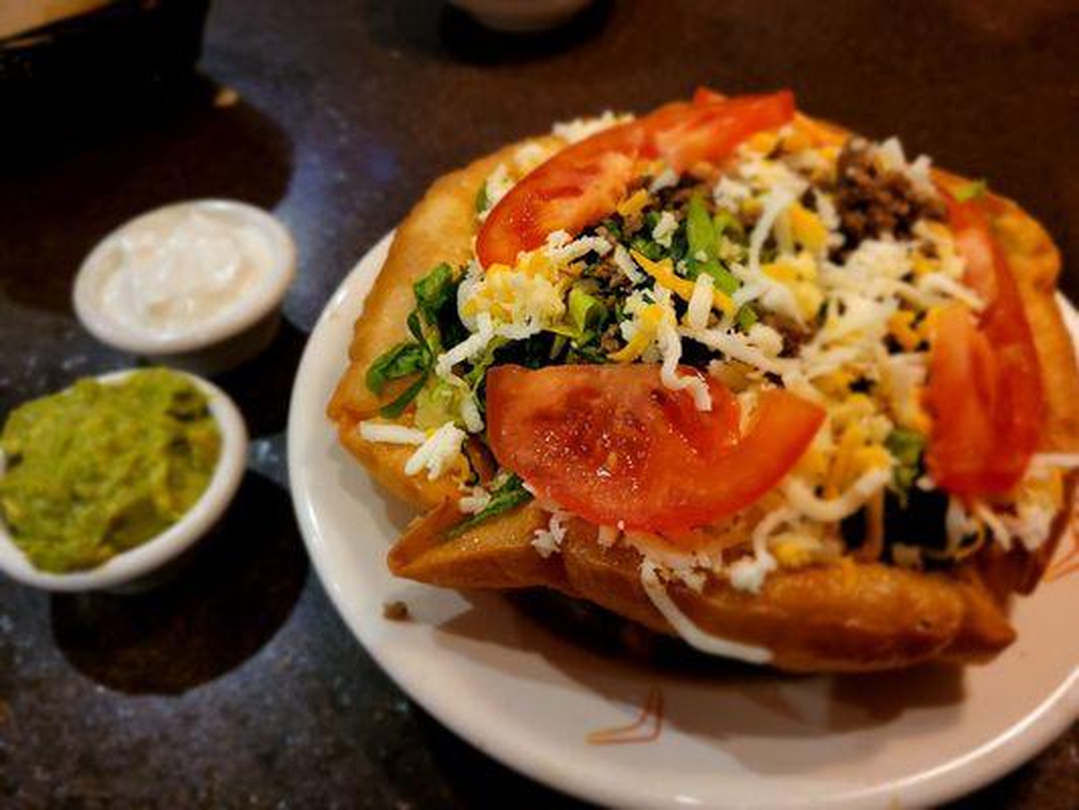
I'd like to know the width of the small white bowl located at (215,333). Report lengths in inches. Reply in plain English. For the small white bowl located at (215,333), the width is 2.4 inches.
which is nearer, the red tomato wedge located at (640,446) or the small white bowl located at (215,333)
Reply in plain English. Between the red tomato wedge located at (640,446) and the small white bowl located at (215,333), the one that comes first in depth is the red tomato wedge.
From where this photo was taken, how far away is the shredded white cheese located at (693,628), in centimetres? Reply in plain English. Measured from the camera, the shredded white cheese located at (693,628) is 29.2 centimetres away.
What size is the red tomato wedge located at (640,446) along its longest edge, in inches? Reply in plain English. The estimated length of the red tomato wedge located at (640,446) is 2.5 inches.
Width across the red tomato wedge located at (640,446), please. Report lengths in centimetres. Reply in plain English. The red tomato wedge located at (640,446) measures 3.3 centimetres across.
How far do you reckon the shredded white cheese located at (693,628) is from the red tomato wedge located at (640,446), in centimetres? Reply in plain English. The shredded white cheese located at (693,628) and the red tomato wedge located at (640,446) sit about 3.8 centimetres from each other.
